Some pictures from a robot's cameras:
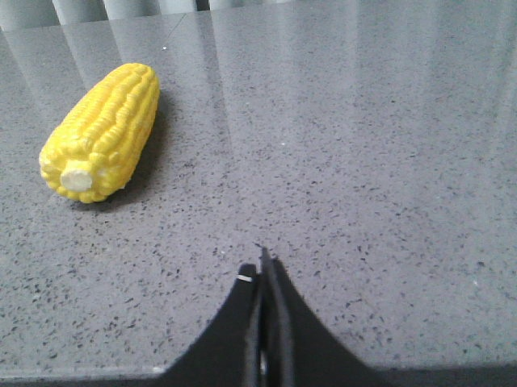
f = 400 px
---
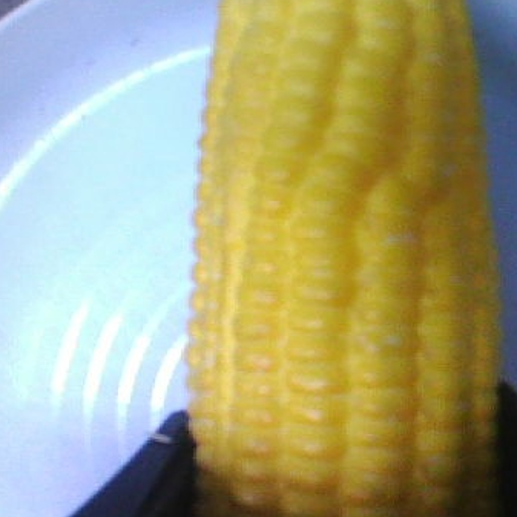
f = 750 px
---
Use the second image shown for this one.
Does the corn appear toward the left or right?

right

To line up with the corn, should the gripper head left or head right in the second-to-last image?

left

